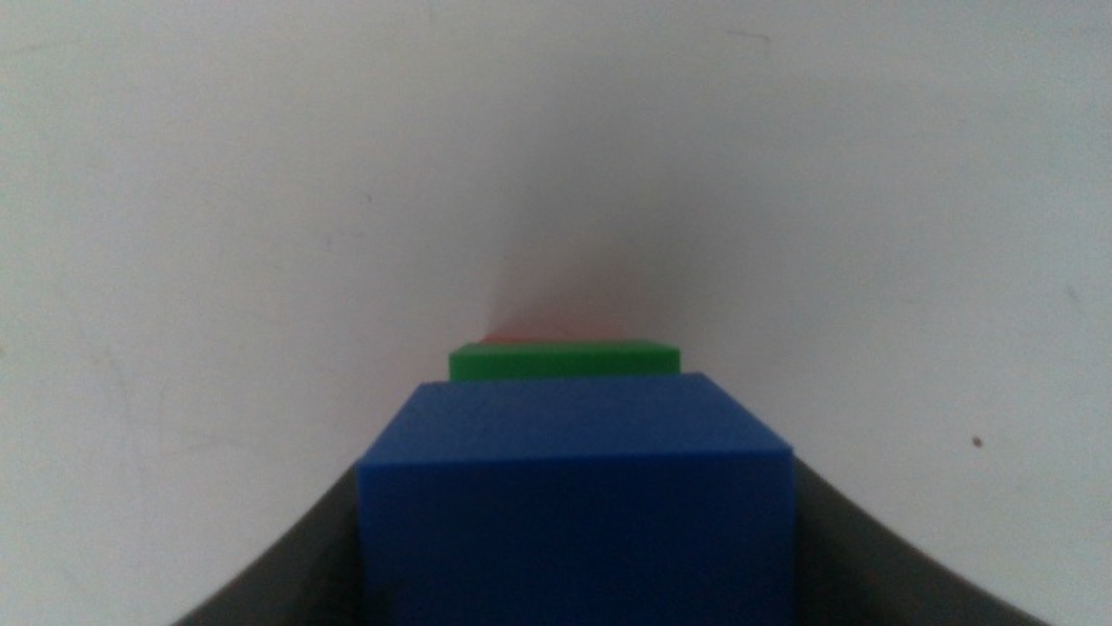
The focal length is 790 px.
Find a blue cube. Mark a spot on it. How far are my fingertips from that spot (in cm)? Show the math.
Where the fingertips would meet: pixel (581, 518), depth ~ 11.9 cm
Blue cube: pixel (577, 501), depth ~ 10.6 cm
Ahead = object depth - fingertip depth = 10.6 - 11.9 = -1.3 cm
Right of the fingertips ~ -0.1 cm
Down from the fingertips ~ -0.6 cm
Straight-line distance = sqrt(ahead**2 + right**2 + down**2) = sqrt((-1.3)**2 + (-0.1)**2 + (-0.6)**2) = 1.4 cm
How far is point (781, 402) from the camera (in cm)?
27.6
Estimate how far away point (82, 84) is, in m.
0.262
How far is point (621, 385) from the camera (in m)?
0.181
